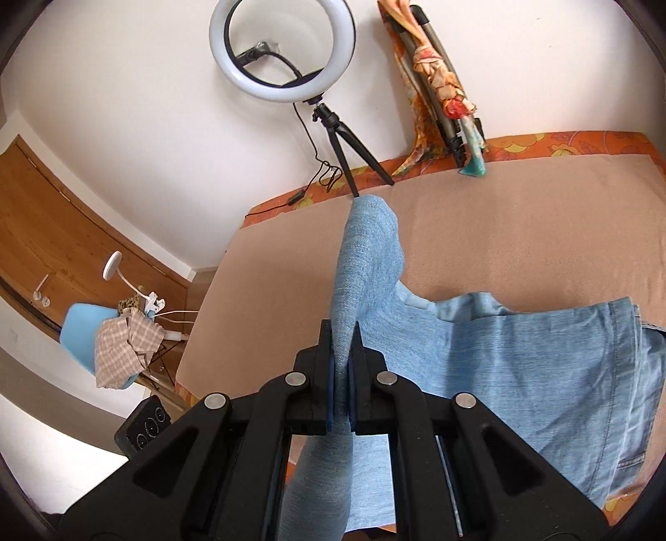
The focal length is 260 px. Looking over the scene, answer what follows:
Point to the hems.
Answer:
(624,357)

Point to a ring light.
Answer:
(283, 50)

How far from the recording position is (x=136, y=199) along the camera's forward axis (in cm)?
101.0

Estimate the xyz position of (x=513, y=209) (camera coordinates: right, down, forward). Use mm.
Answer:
(263, -81, 308)

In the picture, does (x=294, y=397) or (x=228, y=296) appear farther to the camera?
(x=228, y=296)

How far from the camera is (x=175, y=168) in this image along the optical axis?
2.436ft

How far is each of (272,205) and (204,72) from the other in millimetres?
446

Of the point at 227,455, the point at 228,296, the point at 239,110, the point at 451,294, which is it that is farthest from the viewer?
the point at 228,296

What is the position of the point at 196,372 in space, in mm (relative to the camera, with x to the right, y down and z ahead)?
(-349, 274, 536)

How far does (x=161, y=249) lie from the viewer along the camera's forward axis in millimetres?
1559

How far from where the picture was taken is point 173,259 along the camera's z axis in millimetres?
1637

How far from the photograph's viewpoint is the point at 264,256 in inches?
24.15

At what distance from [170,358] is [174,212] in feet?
2.70

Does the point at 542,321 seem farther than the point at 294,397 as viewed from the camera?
Yes

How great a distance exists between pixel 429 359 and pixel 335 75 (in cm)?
39.5

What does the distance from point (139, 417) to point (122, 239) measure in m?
1.72

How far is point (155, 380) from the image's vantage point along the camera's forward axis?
79.1 centimetres

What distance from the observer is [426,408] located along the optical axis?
0.197 feet

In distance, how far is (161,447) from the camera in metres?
0.04
